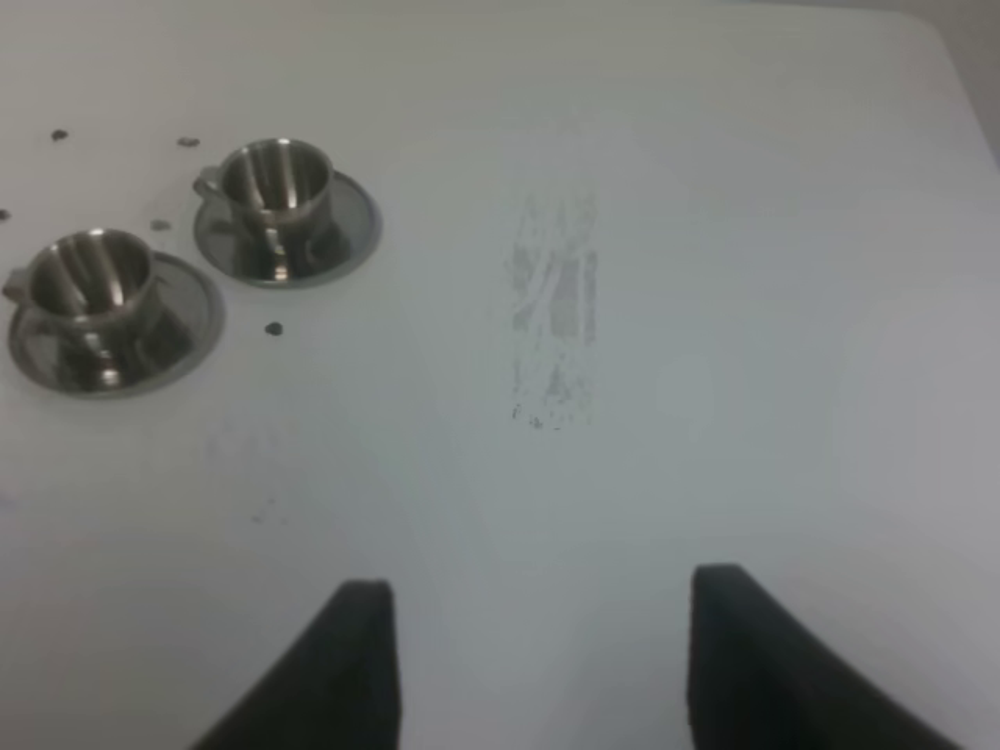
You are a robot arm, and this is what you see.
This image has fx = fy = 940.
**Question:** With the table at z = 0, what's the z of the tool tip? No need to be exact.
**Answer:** 237 millimeters.

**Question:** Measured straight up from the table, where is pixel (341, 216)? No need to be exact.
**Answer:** 16 millimeters.

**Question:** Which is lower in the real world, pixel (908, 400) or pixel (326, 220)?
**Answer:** Pixel (908, 400).

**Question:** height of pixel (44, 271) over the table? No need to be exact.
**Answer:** 35 millimeters.

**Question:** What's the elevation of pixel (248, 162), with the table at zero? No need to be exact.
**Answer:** 42 millimeters.

